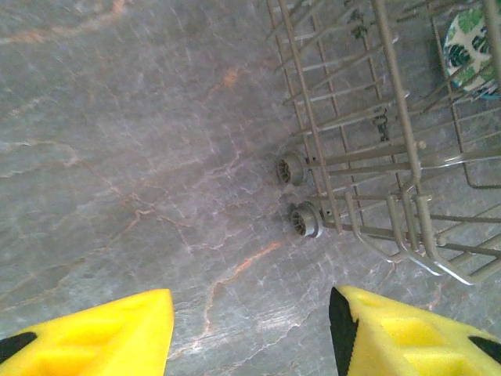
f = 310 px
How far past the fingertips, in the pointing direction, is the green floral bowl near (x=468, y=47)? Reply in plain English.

For the fingertips to be even with the green floral bowl near (x=468, y=47), the arm must advance 35.4 centimetres.

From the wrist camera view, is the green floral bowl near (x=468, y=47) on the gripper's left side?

no

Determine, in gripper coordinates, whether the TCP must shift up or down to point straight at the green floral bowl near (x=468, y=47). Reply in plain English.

To aim directly at the green floral bowl near (x=468, y=47), the end effector must shift, in its own frame, up.

